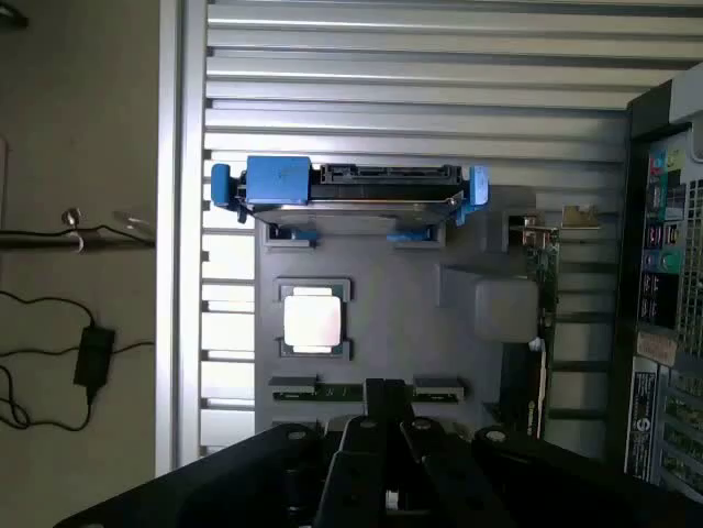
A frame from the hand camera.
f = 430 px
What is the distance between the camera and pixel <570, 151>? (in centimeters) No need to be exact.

34 centimeters

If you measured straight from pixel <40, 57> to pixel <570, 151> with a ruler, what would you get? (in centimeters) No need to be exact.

149 centimeters

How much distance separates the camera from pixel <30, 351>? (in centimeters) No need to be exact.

126 centimeters

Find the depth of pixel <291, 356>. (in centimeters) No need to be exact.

33 centimeters

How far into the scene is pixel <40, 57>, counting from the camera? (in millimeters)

1236 millimeters

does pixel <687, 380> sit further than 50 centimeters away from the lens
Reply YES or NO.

NO

